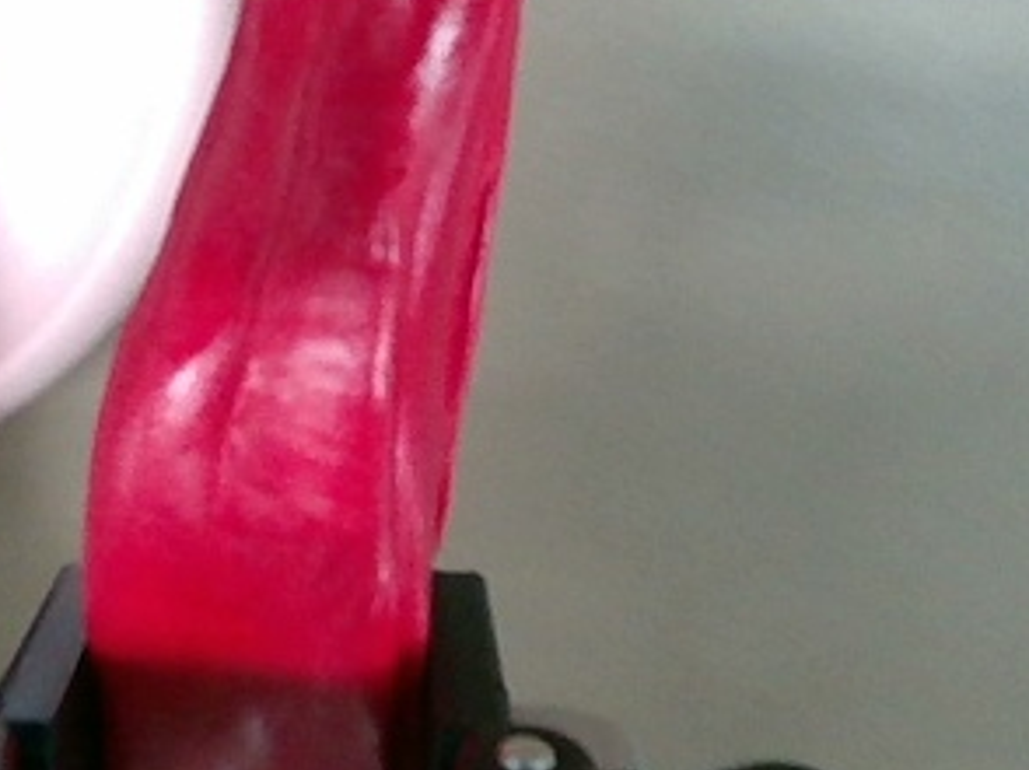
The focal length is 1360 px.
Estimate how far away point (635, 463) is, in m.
0.298
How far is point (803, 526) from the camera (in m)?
0.303
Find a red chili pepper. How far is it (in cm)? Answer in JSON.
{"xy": [278, 435], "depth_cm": 12.3}
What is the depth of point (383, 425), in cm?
12.2
